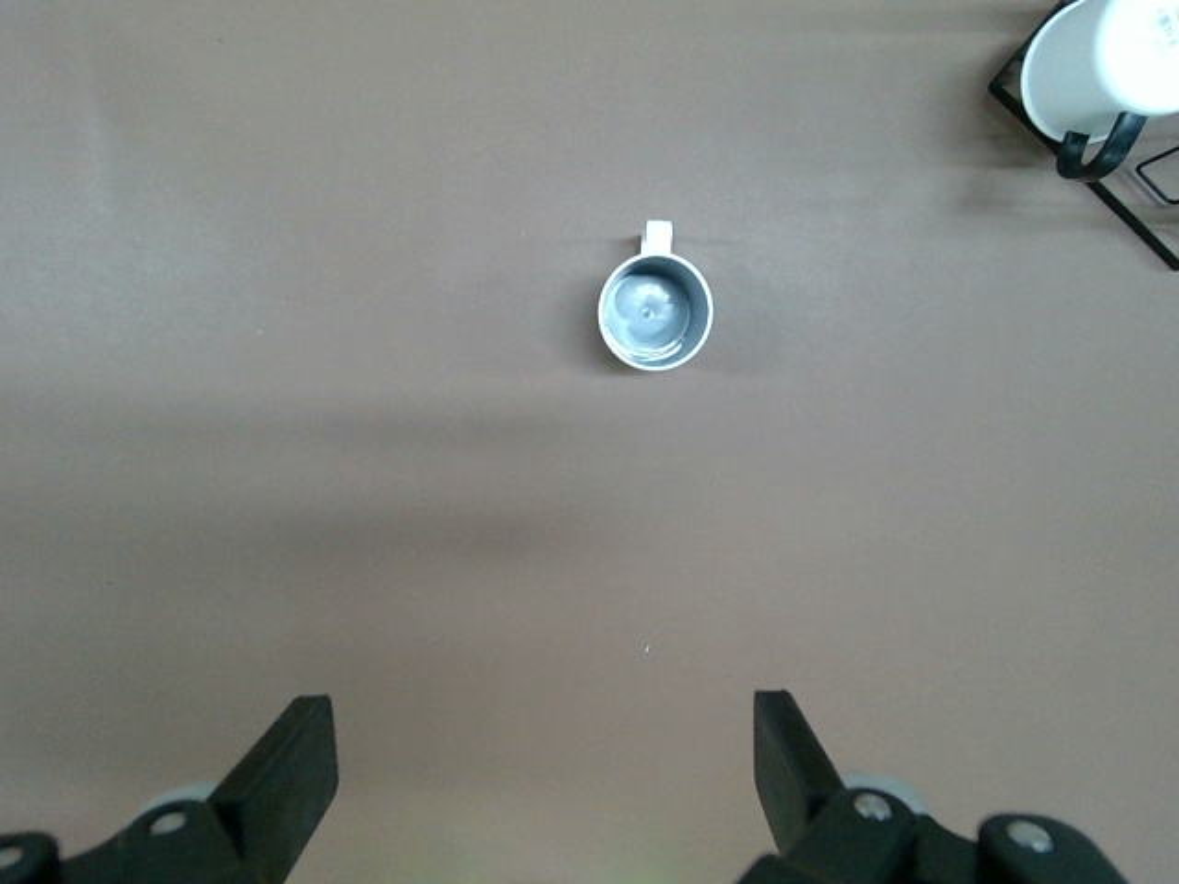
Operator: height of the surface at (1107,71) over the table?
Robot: 4.8 inches
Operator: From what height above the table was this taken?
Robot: 24.1 inches
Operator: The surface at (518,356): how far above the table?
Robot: 0.0 inches
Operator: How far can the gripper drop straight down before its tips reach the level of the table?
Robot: 18.2 inches
